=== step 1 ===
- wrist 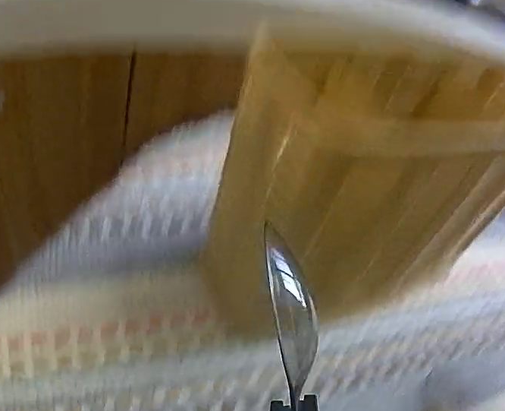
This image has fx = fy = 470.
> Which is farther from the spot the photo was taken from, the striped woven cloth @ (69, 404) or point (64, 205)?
point (64, 205)
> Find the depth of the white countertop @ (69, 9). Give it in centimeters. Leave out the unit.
28.2
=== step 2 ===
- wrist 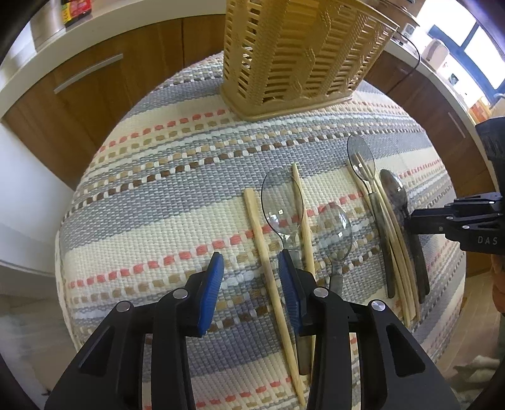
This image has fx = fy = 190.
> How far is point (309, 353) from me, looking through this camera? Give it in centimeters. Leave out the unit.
11.5
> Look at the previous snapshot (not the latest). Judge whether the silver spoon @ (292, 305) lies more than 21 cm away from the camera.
no
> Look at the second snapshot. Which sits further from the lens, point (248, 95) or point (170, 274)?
point (248, 95)
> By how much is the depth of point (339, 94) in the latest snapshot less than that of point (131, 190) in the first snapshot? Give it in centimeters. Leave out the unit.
11.3
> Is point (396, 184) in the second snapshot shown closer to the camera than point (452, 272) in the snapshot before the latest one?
yes
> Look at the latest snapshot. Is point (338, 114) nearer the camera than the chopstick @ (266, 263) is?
no
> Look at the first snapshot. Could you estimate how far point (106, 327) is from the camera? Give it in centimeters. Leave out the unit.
23.5
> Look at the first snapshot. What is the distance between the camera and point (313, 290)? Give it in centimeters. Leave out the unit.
22.6
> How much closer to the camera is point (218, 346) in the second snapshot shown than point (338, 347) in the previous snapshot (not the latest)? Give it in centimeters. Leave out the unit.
14.6
